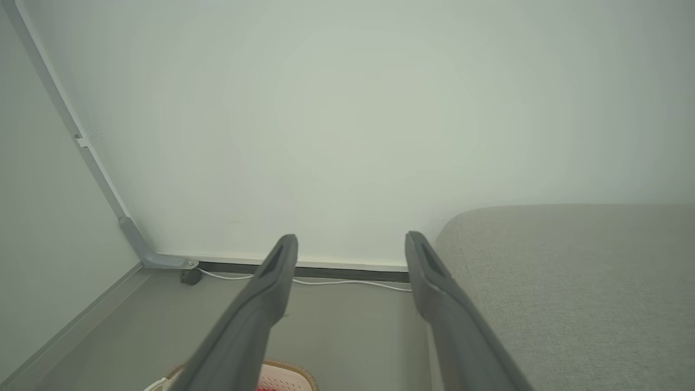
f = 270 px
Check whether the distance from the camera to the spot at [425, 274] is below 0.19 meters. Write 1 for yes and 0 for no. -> 1
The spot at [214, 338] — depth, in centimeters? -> 6.5 centimeters.
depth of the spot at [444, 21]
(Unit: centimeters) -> 49.0 centimeters.
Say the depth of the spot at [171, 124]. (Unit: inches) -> 27.6 inches.
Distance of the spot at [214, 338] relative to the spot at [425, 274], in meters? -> 0.062 meters.
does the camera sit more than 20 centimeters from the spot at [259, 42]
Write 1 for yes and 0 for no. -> 1
